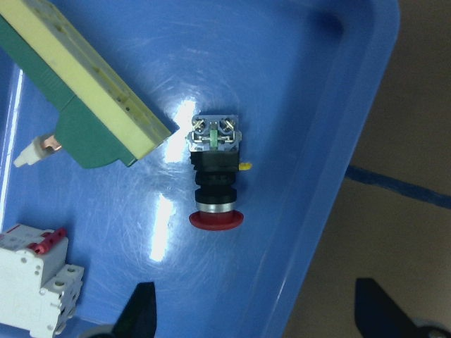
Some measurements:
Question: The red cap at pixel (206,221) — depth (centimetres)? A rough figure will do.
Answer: Estimated at 22 centimetres.

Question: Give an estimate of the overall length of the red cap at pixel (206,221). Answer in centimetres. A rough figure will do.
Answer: Somewhere around 4 centimetres.

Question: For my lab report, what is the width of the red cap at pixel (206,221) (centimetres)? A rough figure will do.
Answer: Around 1 centimetre across.

